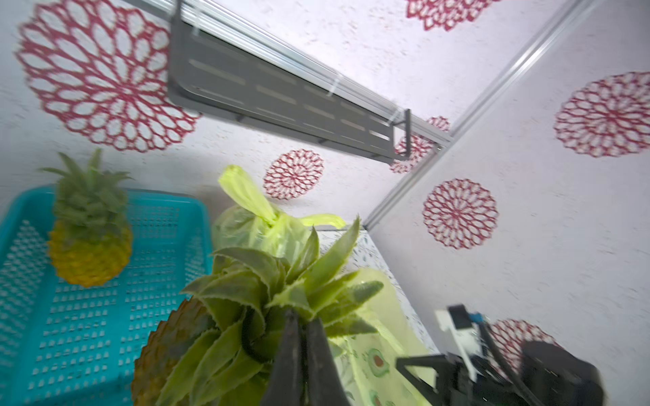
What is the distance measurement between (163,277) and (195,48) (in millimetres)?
386

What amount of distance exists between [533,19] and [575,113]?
22.8cm

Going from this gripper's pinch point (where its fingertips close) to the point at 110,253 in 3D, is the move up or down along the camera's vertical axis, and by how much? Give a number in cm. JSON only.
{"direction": "down", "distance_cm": 2.5}

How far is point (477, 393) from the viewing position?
1.006 feet

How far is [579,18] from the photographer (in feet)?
1.723

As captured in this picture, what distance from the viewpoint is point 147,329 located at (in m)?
0.381

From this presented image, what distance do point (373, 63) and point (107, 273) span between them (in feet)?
1.931

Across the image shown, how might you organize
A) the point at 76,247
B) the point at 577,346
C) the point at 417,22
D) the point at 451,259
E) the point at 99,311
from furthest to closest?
the point at 451,259 > the point at 577,346 > the point at 417,22 > the point at 99,311 > the point at 76,247

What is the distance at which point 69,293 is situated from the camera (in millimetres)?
363

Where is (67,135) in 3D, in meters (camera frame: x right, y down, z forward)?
(-0.356, -0.091, 0.333)

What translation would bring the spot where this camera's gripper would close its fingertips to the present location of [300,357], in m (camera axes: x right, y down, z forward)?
(-0.003, -0.004, -0.023)

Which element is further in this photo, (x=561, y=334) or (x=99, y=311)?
(x=561, y=334)

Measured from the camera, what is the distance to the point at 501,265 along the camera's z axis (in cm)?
63.1

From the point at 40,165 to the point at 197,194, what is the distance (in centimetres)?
23.0

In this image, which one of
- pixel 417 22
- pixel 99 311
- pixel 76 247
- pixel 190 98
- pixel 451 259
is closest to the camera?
pixel 190 98

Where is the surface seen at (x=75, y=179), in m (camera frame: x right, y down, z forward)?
(-0.293, -0.026, 0.284)

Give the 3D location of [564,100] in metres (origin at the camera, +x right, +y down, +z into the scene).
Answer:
(0.614, -0.225, 0.544)

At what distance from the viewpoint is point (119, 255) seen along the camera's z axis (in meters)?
0.363

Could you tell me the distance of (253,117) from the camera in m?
0.306

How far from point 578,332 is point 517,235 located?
0.725 ft

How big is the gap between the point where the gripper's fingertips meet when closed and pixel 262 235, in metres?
0.258

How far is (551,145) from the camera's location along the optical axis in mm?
560

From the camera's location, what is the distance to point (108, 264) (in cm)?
35.3

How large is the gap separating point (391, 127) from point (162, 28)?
0.467m

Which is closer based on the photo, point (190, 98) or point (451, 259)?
point (190, 98)

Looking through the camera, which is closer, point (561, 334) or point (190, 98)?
point (190, 98)

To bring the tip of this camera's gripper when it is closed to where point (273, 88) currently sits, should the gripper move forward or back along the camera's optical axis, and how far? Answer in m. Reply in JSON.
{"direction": "forward", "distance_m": 0.248}
